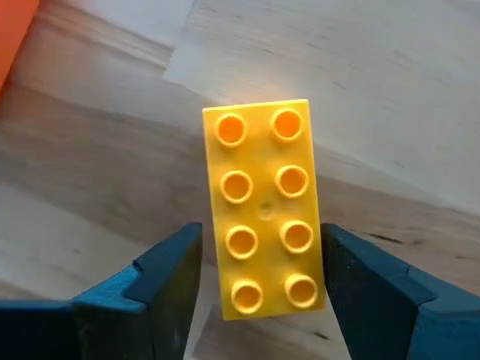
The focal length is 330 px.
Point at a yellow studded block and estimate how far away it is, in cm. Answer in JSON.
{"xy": [261, 171], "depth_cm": 9.5}
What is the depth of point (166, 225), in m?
0.116
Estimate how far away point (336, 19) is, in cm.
11.4
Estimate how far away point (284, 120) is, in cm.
9.4
